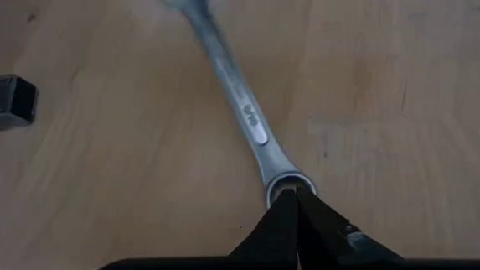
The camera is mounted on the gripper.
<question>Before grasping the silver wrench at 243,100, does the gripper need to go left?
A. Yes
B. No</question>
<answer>A. Yes</answer>
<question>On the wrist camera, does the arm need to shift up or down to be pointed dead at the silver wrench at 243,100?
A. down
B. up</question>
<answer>B. up</answer>
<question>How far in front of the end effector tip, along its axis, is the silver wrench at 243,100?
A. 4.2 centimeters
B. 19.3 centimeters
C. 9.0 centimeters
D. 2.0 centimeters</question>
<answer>A. 4.2 centimeters</answer>
